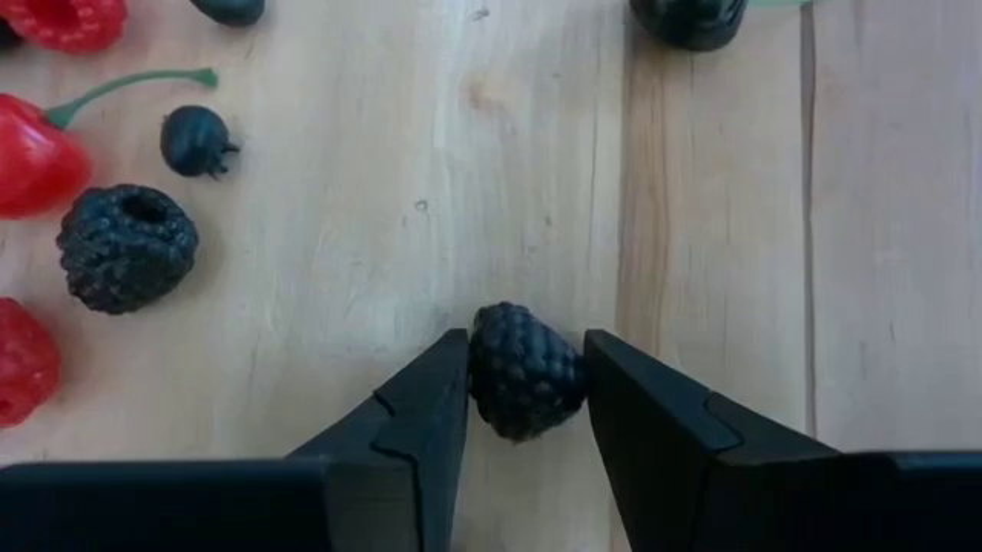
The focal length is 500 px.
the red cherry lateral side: Left
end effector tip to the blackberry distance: 13 millimeters
